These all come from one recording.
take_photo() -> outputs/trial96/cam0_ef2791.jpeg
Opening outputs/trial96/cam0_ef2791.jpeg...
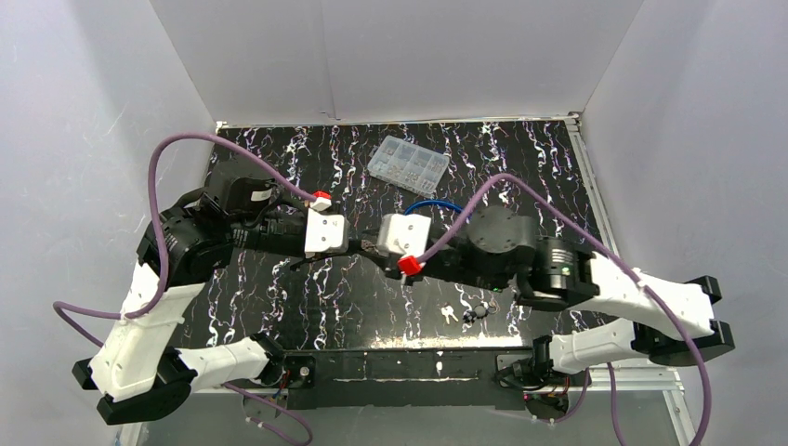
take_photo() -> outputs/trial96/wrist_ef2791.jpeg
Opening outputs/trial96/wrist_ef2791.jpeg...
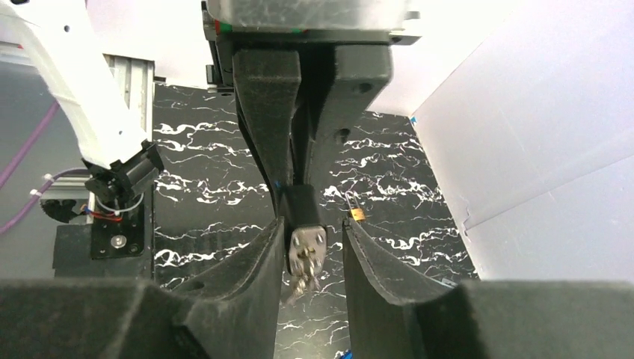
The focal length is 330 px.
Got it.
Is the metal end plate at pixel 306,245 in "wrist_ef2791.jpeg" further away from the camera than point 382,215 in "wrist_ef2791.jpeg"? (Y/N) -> N
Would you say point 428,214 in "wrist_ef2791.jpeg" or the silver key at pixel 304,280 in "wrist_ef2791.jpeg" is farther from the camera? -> Point 428,214 in "wrist_ef2791.jpeg" is further.
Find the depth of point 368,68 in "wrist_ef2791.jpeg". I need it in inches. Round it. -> Roughly 4 inches.
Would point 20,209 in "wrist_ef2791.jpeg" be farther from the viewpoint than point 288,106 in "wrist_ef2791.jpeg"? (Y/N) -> Y
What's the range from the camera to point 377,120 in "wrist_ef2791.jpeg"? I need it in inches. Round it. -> About 36 inches.
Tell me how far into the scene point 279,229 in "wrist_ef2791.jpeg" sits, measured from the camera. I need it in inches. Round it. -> Roughly 5 inches from the viewpoint.
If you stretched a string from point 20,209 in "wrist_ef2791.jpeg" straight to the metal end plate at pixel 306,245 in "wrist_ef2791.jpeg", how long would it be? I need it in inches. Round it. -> It comes to 21 inches.
